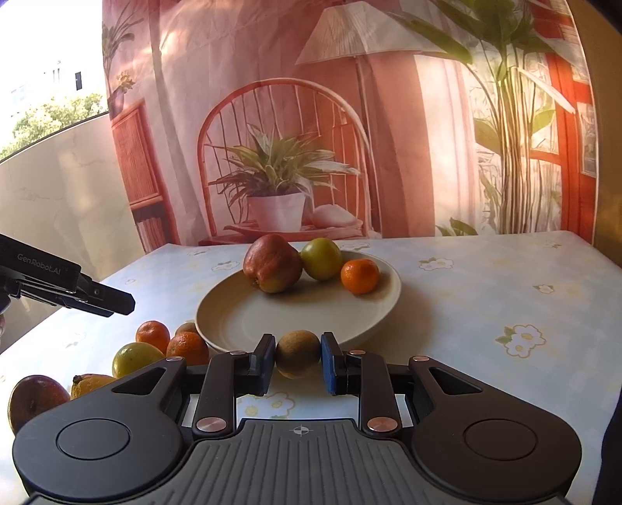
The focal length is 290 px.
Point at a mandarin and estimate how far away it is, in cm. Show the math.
Pixel: (359, 274)
Endpoints: (341, 280), (379, 272)
Size in pixels = √((379 - 341)² + (280 - 272)²) = 39 px
Physical size ≈ 3.9 cm
Depth = focal length · physical size / size in pixels = 290 · 3.9 / 39 = 29.0 cm
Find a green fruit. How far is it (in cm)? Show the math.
Pixel: (322, 262)
Endpoints: (310, 241), (333, 276)
Size in pixels = √((333 - 310)² + (276 - 241)²) = 42 px
Physical size ≈ 4.6 cm
Depth = focal length · physical size / size in pixels = 290 · 4.6 / 42 = 31.8 cm
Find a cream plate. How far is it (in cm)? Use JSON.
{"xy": [234, 314], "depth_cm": 29.3}
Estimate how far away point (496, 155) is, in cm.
41.0
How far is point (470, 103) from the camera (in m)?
0.388
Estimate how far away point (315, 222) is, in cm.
59.5
